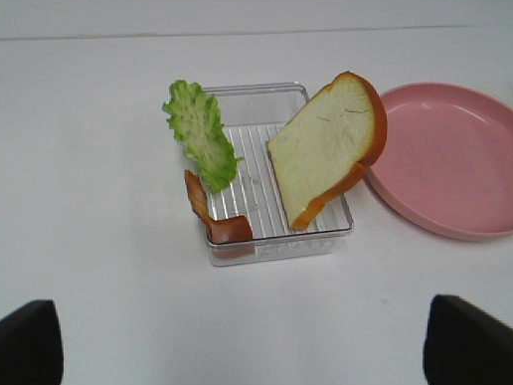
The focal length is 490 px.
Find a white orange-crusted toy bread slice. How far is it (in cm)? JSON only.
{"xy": [324, 155], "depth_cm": 45.2}
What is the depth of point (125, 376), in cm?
39.2
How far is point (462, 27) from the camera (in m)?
0.700
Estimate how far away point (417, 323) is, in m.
0.437
